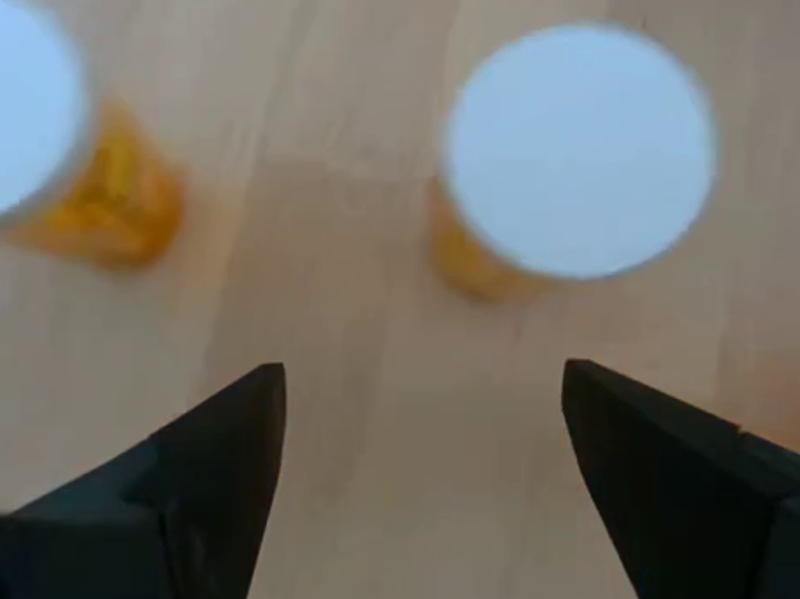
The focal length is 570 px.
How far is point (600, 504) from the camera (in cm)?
9.5
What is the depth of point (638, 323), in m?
0.161
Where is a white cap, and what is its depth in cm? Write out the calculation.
Pixel: (577, 171)
Edge pixels: (531, 35), (630, 267)
Size in the image = sqrt((630 - 531)^2 + (267 - 35)^2) = 252 px
Real size: about 4.3 cm
Distance = focal length * real size / size in the image = 570 * 4.3 / 252 = 9.7 cm
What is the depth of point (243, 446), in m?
0.079
